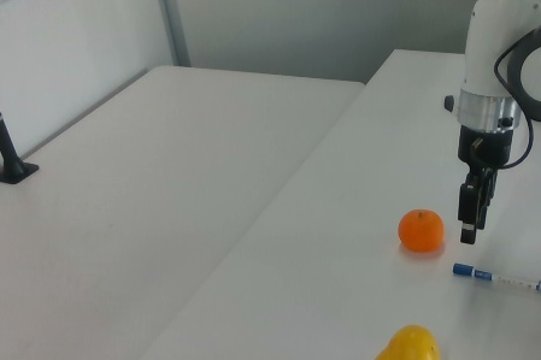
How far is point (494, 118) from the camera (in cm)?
99.6
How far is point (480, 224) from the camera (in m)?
1.138
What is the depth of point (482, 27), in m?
0.957
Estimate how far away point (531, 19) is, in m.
0.949
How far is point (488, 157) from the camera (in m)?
1.027
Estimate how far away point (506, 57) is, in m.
0.960
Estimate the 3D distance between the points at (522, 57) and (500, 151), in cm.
17.7
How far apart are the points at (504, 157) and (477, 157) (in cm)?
3.9
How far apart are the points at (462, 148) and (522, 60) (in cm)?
19.6
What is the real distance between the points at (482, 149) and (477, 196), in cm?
6.6
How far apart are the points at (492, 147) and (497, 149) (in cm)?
0.8
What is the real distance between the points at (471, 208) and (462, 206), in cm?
1.4
